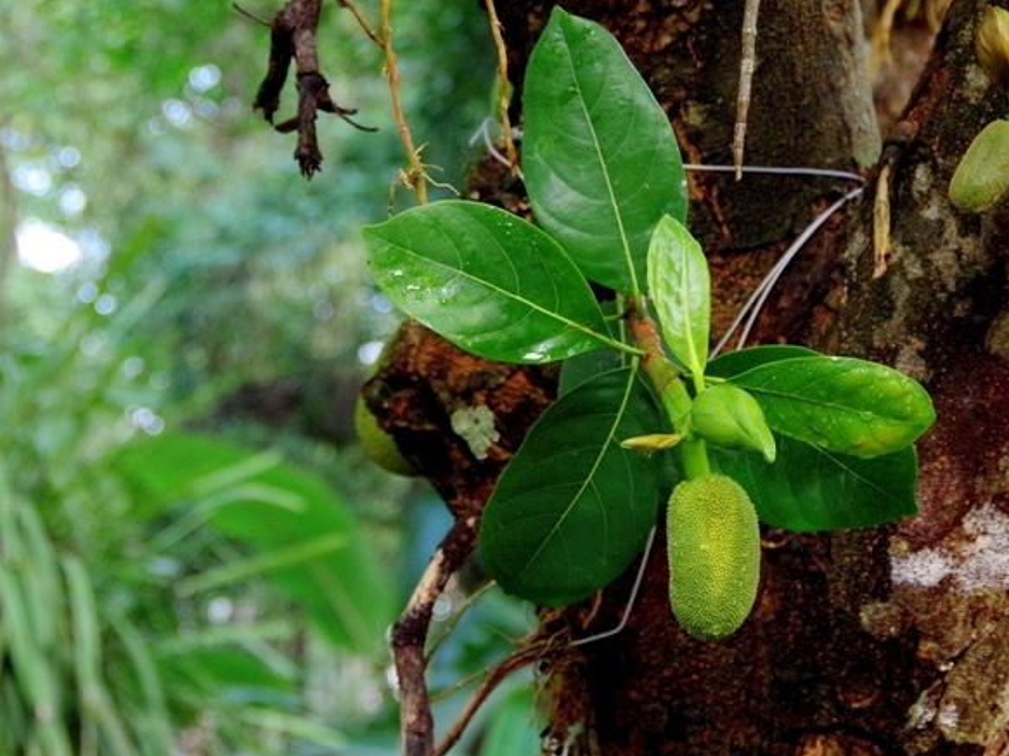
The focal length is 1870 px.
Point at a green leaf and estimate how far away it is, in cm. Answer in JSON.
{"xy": [272, 526], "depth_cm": 217.6}
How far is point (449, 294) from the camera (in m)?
0.56
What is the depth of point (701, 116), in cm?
67.4
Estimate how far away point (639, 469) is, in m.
0.58
